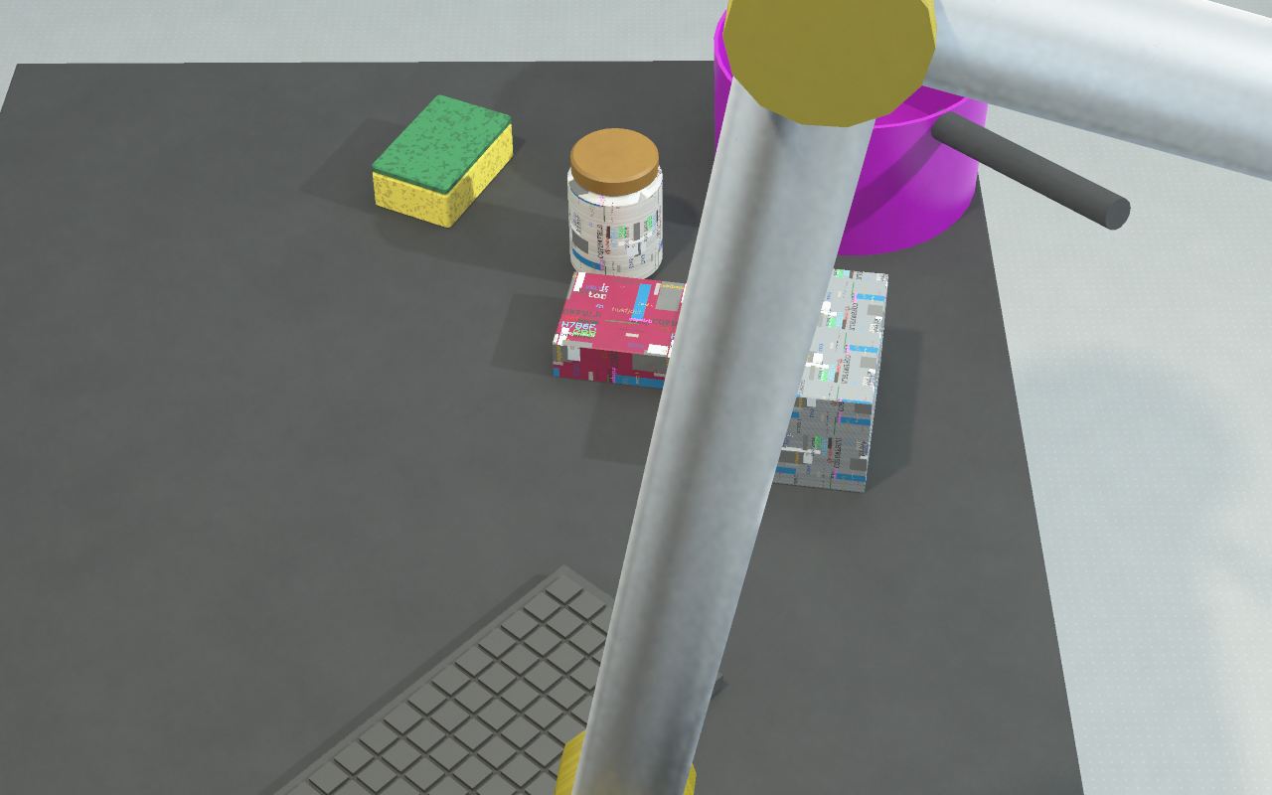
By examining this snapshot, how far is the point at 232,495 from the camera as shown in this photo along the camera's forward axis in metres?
1.449

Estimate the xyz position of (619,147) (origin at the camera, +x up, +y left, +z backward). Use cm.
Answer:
(17.1, 1.1, -155.0)

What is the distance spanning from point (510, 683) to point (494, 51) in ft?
6.494

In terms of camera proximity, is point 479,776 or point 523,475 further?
point 523,475

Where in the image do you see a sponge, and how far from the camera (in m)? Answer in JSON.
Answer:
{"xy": [442, 160], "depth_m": 1.638}

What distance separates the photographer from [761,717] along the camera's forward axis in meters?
1.316

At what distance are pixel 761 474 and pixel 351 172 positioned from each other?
83.5 centimetres

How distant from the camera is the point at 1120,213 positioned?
1.435m

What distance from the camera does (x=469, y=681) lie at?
51.87 inches

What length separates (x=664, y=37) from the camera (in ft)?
10.501

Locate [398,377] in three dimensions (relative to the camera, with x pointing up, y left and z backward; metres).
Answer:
(0.014, 0.160, -1.528)

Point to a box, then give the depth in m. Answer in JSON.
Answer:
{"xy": [617, 329], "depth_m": 1.515}

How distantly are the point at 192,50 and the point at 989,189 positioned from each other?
3.719 feet

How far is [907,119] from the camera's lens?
1.725 metres

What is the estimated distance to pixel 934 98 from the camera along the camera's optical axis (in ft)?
5.629

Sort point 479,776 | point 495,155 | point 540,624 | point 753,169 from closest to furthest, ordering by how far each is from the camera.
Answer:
point 753,169 < point 479,776 < point 540,624 < point 495,155

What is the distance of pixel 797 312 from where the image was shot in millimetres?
857

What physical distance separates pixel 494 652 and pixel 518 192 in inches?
17.91

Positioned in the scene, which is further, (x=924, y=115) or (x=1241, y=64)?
(x=924, y=115)
